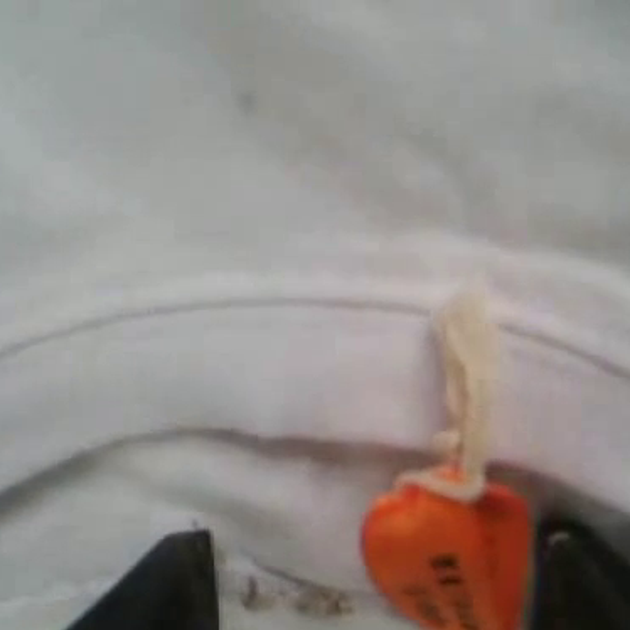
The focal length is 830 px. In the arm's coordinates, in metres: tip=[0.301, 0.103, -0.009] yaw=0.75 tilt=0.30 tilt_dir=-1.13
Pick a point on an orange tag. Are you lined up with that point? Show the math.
Orange tag: at (450, 565)
Where the gripper would land: (378, 545)
Gap right in the image ≈ 0.010 m
Gap up in the image ≈ 0.008 m, after correcting for the viewing angle (in raw pixels, the point is below the landing spot)
Image right, in the arm's axes = (cos(yaw), sin(yaw)) = (cos(0.75), sin(0.75)) = (0.732, 0.682)
Image up, in the arm's axes = (-sin(yaw), cos(yaw)) = (-0.682, 0.732)
Move = gap right × image right + gap up × image up = 0.010 × (0.732, 0.682) + 0.008 × (-0.682, 0.732) = (0.002, 0.013) m
New position = tip + move = (0.301, 0.103) + (0.002, 0.013) = (0.303, 0.116) m
Length of the move = √(0.002² + 0.013²) = 0.013 m
Lined up (within 0.02 m)? 0.013 < 0.02, so yes
